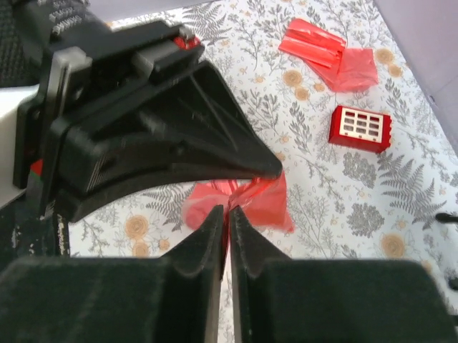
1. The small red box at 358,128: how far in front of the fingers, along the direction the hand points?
That'd be 11.7 inches.
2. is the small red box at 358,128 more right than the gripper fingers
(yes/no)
yes
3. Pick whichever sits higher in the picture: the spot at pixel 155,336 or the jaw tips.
In the picture, the jaw tips appear higher than the spot at pixel 155,336.
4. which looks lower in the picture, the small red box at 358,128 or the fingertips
The fingertips are lower in the picture.
